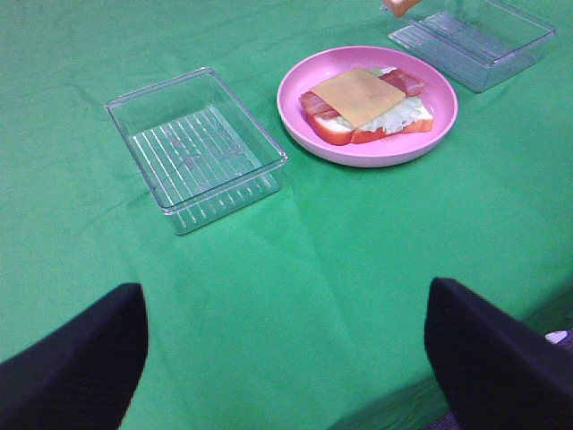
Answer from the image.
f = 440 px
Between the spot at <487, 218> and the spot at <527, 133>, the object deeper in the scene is the spot at <527, 133>.
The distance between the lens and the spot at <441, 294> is 11.0 cm.
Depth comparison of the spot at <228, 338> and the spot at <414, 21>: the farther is the spot at <414, 21>.
